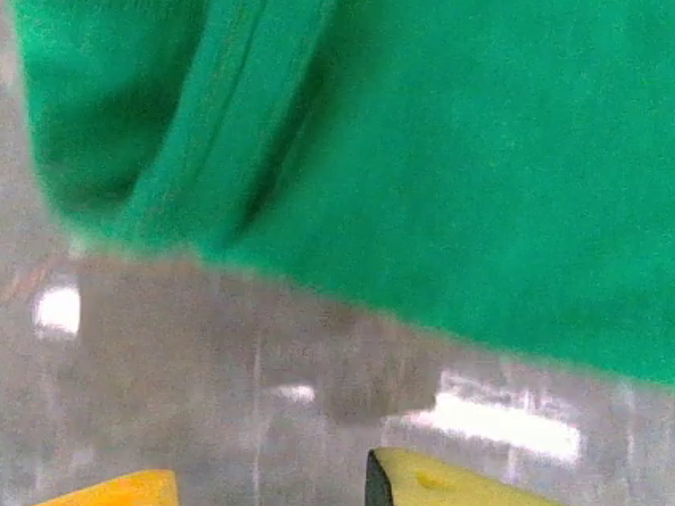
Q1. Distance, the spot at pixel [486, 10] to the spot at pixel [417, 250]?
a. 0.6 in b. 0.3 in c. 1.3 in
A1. c

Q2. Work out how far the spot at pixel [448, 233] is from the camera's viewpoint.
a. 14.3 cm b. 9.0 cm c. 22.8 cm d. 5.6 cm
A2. b

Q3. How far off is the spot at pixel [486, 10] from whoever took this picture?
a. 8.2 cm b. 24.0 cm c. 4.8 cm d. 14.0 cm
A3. a

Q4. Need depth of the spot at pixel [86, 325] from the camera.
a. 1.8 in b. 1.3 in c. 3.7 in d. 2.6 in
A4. c

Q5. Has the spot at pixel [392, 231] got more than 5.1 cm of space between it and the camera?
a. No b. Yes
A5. b

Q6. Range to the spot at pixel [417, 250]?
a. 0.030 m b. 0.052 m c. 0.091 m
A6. c

